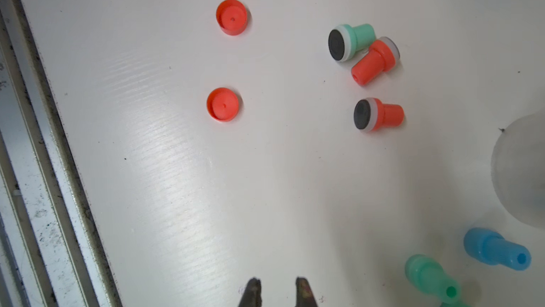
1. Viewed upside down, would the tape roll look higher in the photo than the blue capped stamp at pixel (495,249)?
no
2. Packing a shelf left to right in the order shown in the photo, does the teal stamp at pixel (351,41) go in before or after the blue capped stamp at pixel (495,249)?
before
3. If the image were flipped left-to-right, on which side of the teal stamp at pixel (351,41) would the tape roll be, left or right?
left
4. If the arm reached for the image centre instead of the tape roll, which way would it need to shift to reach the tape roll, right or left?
right
